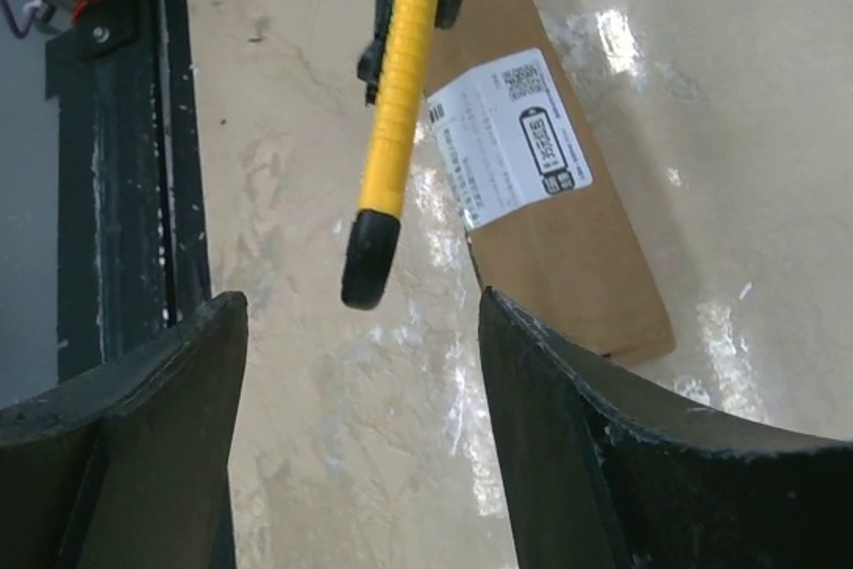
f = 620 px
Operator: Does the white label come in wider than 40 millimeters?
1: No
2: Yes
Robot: 2: Yes
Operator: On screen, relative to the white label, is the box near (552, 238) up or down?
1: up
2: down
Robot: 2: down
